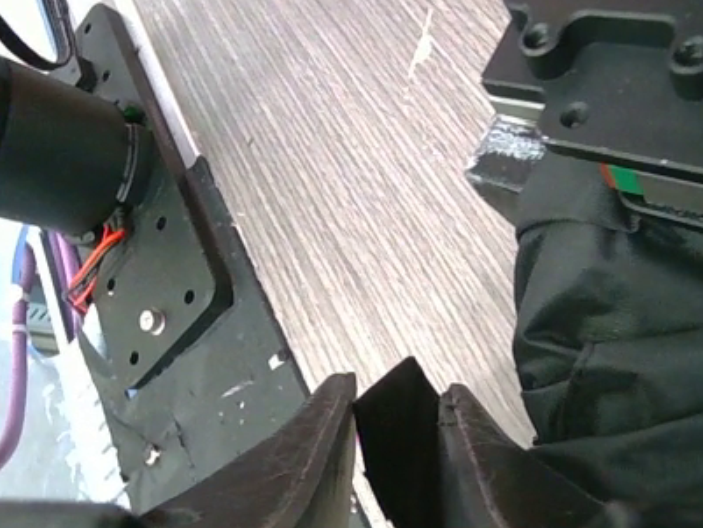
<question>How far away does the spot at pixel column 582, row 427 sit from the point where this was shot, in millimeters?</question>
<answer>109 mm.</answer>
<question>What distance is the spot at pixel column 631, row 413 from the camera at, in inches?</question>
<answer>4.0 in.</answer>
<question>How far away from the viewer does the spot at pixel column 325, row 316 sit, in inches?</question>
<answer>9.3 in.</answer>
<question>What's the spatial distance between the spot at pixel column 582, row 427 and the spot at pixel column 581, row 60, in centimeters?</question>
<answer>5.7 cm.</answer>
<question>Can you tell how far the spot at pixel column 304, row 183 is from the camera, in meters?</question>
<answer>0.256 m.</answer>
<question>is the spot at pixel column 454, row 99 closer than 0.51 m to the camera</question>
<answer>Yes.</answer>
